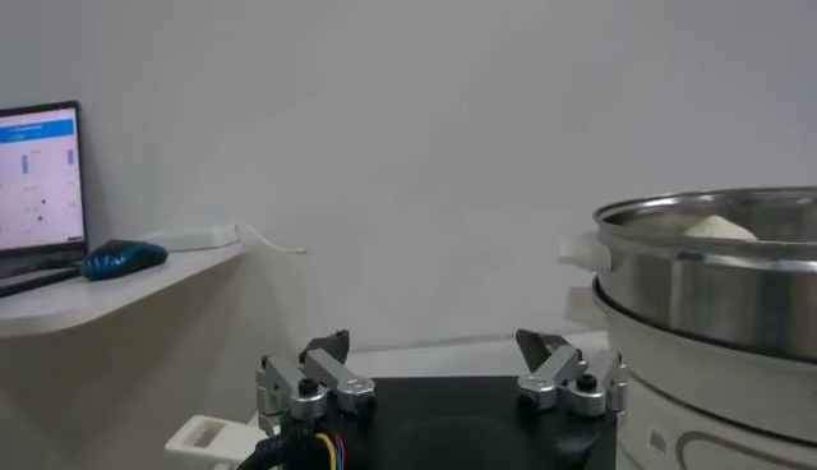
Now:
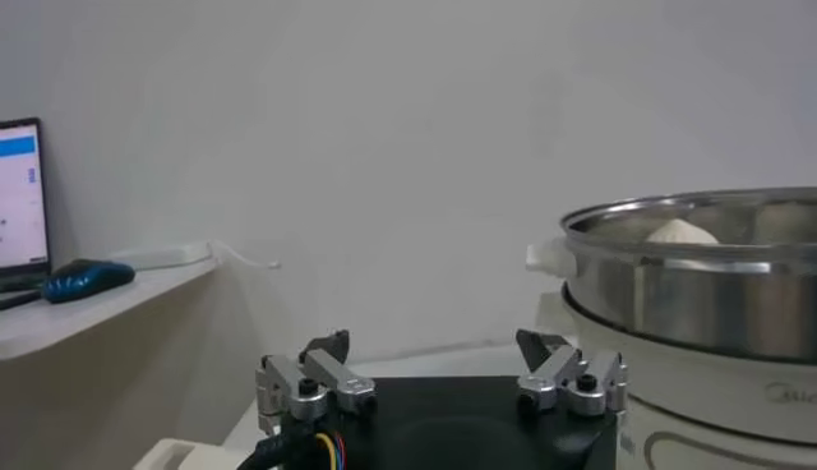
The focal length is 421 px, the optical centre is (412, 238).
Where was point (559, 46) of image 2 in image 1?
[595, 34]
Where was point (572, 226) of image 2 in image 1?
[606, 219]
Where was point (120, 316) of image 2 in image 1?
[151, 295]
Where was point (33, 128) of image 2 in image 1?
[72, 111]
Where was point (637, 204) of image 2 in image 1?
[675, 200]
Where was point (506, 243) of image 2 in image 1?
[532, 235]
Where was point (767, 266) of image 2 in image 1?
[816, 264]
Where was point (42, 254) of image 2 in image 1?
[79, 234]
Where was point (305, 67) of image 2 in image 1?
[335, 53]
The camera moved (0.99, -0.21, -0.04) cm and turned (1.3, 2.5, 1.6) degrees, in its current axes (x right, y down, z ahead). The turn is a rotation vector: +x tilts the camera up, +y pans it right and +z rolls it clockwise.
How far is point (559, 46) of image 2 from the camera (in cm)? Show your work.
In image 1: (595, 34)
Lens distortion: small
With the camera's turn undone = (595, 34) rotated by (-1.3, -2.5, -1.6) degrees = (566, 44)
Shift in x = 566 - 559 = 7 px, too small to triangulate
Estimated depth ≈ 60.8 cm
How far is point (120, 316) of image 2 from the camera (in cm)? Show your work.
In image 1: (151, 295)
Lens distortion: small
With the camera's turn undone = (151, 295) rotated by (-1.3, -2.5, -1.6) degrees = (126, 314)
Shift in x = 126 - 120 = 6 px, too small to triangulate
Estimated depth ≈ 68.5 cm
